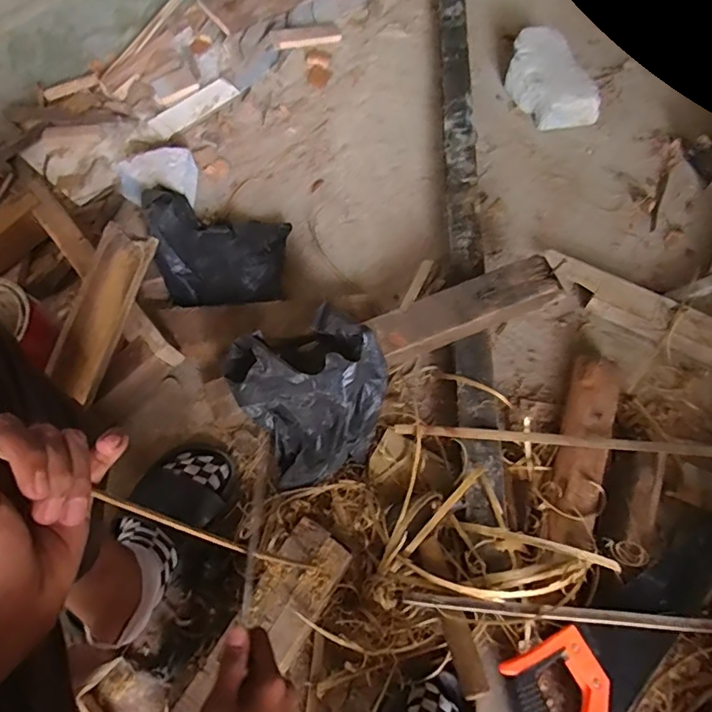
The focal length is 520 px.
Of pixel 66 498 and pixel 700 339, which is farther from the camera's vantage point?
pixel 700 339

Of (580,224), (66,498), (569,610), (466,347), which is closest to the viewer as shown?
(66,498)

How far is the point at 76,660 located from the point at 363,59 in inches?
44.00

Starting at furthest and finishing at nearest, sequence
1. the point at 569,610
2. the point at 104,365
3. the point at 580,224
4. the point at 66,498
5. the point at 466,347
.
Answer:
the point at 580,224
the point at 466,347
the point at 104,365
the point at 569,610
the point at 66,498

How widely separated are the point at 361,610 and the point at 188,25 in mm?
1155

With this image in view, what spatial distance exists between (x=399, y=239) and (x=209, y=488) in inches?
20.01

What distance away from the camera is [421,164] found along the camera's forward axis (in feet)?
3.126

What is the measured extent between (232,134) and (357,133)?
9.32 inches

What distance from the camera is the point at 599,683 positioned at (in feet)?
1.849

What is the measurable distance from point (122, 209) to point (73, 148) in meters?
0.168

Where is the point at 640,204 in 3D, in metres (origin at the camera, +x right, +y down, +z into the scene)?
(0.495, -0.263, 0.902)

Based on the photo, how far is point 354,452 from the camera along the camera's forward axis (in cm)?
69.7

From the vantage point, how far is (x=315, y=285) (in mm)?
829

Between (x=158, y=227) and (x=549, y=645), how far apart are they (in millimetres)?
758

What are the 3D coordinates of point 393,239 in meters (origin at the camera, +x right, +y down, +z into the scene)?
(0.064, -0.202, 0.897)

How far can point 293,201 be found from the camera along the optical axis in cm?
92.4

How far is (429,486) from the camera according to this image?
688mm

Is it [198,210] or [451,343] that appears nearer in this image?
[451,343]

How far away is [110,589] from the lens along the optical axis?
22.27 inches

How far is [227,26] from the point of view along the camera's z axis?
1022mm

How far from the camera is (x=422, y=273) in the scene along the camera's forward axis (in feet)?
2.811

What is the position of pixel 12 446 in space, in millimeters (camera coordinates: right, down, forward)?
(-172, 45, 260)

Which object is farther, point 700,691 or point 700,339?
point 700,339
